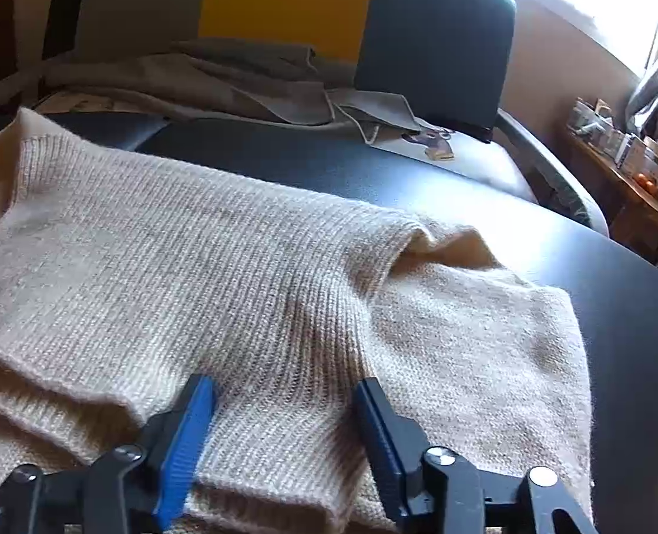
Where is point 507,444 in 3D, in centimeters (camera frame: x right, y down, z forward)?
(6.9, 6.4, 11.2)

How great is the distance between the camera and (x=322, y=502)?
84 millimetres

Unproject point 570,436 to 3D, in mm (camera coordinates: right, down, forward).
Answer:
(105, 68, 115)

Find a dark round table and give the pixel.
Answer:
(605, 289)

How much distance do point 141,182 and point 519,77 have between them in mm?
1242

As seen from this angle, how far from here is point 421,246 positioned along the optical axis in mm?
180

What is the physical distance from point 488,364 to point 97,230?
0.592 ft

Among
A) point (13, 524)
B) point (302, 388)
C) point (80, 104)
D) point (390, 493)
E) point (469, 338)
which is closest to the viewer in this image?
point (13, 524)

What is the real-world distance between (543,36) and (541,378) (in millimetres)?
1273

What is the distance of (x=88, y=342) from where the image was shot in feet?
0.313

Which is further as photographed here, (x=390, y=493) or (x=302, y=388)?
(x=302, y=388)

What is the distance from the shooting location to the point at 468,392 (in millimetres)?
129

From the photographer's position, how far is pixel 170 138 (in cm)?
29.0

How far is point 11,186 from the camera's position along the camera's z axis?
0.481 ft

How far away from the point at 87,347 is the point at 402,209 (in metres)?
0.234

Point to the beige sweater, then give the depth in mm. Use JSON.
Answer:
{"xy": [177, 265], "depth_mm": 134}

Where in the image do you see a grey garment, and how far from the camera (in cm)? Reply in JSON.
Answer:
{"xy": [223, 77], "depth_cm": 61.7}

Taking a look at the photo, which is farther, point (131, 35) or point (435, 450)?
point (131, 35)

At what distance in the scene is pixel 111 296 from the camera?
11.3 cm

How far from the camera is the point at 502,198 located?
0.350 meters
